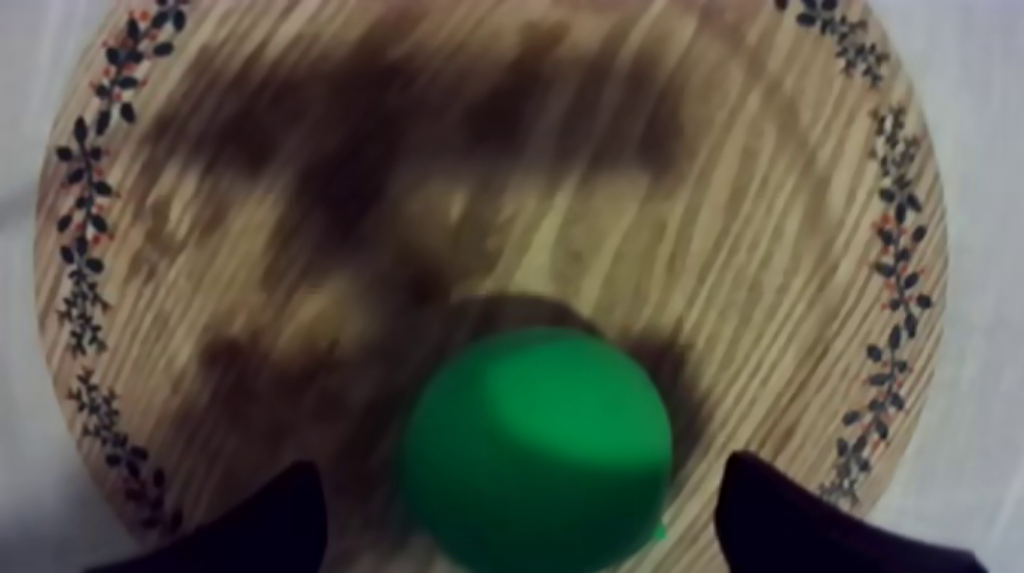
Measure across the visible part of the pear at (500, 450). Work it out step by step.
Actual size: about 6.9 cm
Endpoints: (400, 450), (671, 450)
Size in pixels = 671 - 400 = 271 px
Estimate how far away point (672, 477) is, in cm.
18.2
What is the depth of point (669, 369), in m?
0.178
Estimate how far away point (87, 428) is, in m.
0.168
